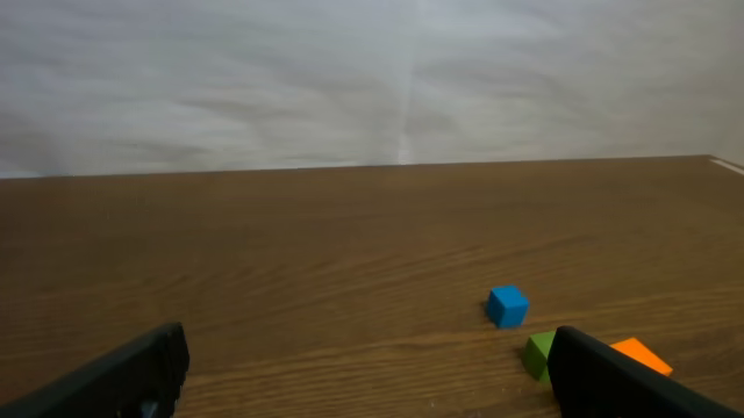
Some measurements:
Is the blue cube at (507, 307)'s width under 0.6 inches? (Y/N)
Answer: N
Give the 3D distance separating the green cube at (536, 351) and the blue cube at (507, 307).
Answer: 1.9 inches
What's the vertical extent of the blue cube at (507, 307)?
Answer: 1.0 inches
